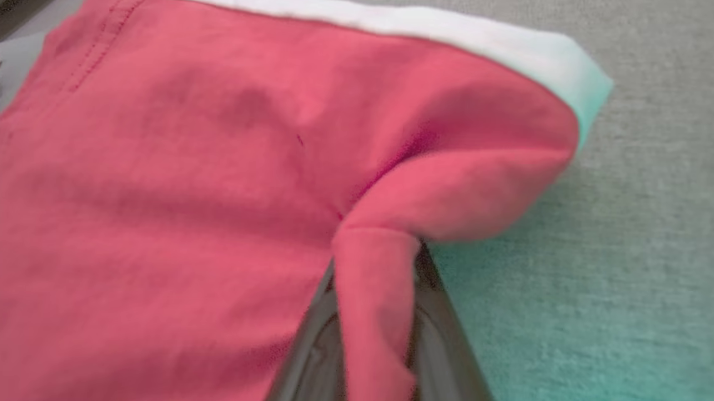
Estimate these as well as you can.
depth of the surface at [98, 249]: 10 cm
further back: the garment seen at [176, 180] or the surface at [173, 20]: the surface at [173, 20]
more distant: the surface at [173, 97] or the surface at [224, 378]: the surface at [173, 97]
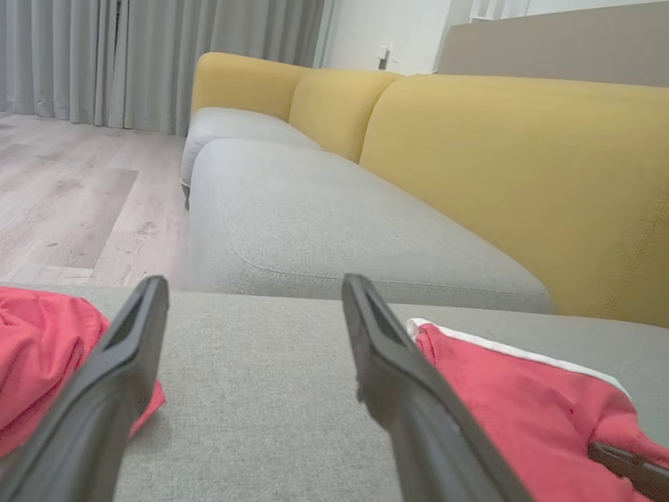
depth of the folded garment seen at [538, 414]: 27 cm
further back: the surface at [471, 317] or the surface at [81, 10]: the surface at [81, 10]
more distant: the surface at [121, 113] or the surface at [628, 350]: the surface at [121, 113]
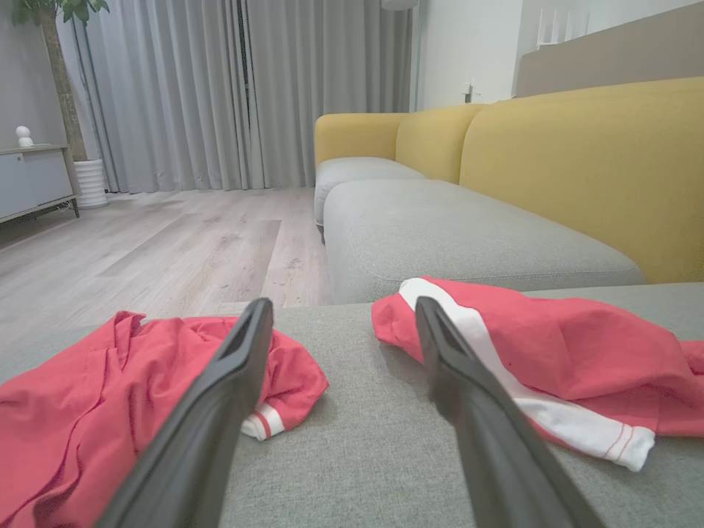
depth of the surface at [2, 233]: 208 cm
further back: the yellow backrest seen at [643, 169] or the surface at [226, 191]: the surface at [226, 191]
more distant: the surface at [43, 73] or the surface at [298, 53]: the surface at [298, 53]
